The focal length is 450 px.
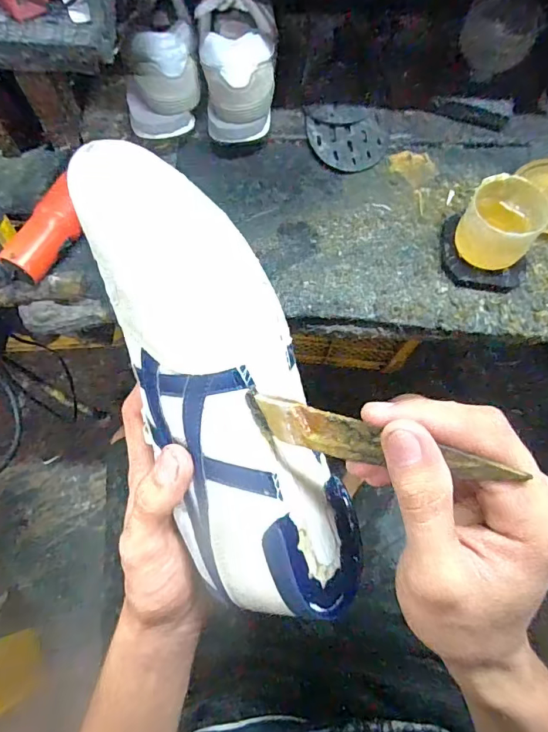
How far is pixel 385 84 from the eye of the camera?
1.699 feet

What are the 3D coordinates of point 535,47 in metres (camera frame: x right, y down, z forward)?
(0.275, -0.334, 0.476)

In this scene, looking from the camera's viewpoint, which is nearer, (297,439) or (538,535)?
(538,535)

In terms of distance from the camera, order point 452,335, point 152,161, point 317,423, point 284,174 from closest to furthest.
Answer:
point 317,423, point 152,161, point 452,335, point 284,174

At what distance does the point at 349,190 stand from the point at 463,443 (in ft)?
1.293

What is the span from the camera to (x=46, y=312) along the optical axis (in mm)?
454

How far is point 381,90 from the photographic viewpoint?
52.2cm

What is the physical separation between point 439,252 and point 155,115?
13.16 inches

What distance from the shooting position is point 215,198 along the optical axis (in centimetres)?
50.3

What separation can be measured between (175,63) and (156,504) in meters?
0.426

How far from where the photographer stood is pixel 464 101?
20.37 inches

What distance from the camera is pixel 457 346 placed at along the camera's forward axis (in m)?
0.458

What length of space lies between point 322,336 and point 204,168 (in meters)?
0.236

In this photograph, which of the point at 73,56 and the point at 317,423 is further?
the point at 73,56

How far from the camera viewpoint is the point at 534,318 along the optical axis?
0.447 m

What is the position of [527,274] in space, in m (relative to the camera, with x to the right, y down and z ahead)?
(0.259, -0.094, 0.462)

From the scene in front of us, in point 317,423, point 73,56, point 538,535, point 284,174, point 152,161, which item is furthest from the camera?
point 284,174

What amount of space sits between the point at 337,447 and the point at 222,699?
0.325 metres

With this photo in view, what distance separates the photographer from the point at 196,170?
514 millimetres

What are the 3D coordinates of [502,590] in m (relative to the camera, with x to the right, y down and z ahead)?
(0.091, 0.090, 0.181)

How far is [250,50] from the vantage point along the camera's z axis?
0.435 metres

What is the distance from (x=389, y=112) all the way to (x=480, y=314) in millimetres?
266

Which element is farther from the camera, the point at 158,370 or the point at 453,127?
the point at 453,127
